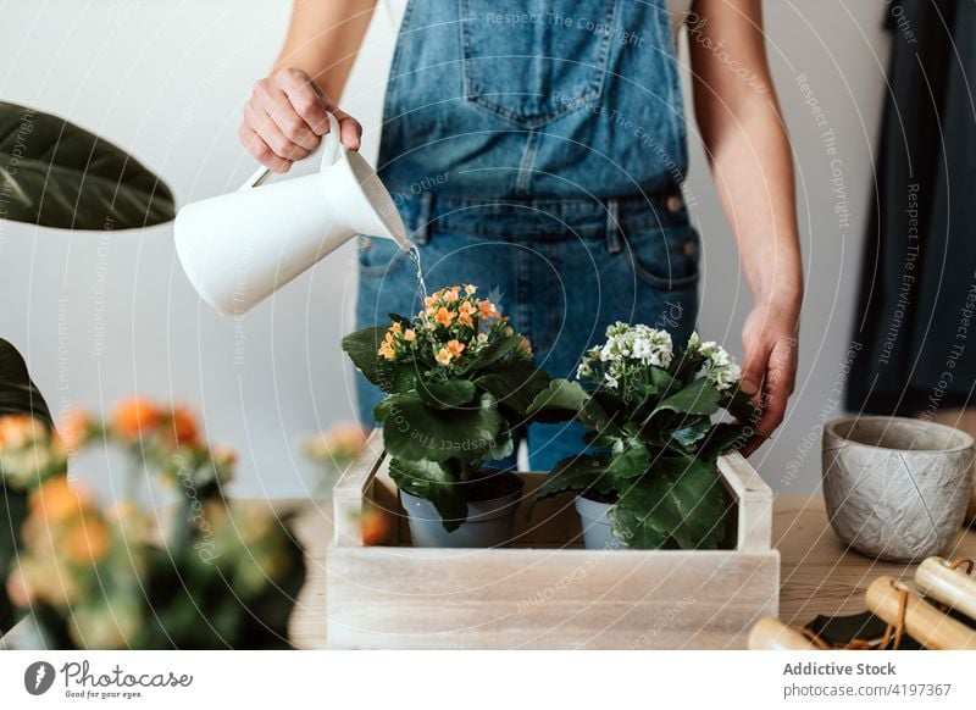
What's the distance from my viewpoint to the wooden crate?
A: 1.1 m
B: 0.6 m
A
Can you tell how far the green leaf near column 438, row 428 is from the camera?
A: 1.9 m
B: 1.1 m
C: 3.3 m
B
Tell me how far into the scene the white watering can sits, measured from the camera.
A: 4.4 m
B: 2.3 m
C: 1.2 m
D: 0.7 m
C
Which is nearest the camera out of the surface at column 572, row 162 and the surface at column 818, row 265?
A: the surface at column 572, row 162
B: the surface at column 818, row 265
A
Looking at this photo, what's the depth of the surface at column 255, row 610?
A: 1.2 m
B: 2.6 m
A
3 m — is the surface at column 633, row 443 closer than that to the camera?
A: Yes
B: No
A
